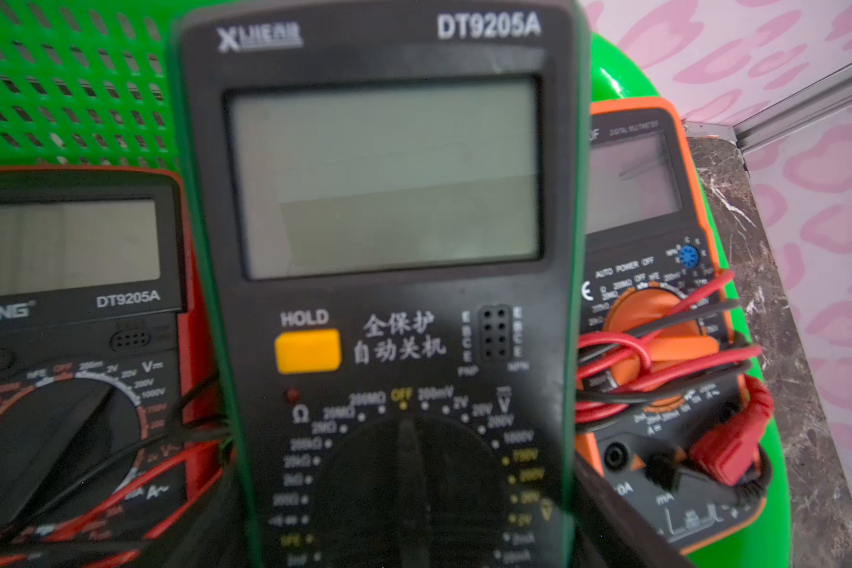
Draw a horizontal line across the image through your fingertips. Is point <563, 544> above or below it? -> below
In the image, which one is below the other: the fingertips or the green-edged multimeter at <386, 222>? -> the fingertips
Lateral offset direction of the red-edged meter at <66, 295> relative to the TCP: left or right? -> left
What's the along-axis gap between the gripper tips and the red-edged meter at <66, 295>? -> approximately 43 millimeters
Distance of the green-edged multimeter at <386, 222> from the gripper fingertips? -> approximately 70 millimeters
